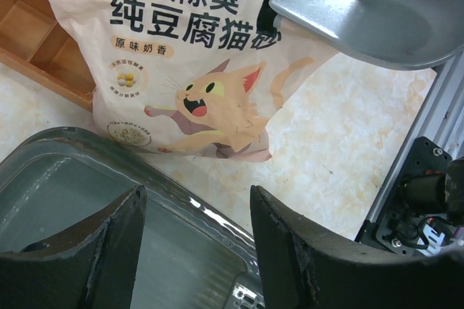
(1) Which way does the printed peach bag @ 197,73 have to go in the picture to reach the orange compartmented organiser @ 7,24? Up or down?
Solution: up
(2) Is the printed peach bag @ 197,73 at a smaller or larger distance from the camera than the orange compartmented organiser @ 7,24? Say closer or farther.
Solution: closer
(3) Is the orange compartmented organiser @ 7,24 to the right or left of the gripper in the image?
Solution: left
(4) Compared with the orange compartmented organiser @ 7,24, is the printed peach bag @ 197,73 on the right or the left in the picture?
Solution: right
